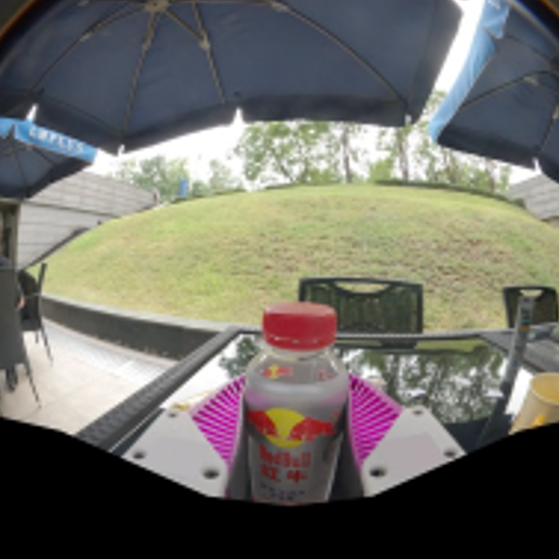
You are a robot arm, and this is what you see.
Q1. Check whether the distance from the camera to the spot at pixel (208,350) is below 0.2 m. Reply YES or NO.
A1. NO

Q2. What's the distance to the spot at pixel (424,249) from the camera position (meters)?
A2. about 3.37 m

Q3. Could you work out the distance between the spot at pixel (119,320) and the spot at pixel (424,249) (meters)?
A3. about 4.05 m

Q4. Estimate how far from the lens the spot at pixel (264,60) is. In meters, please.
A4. about 1.19 m

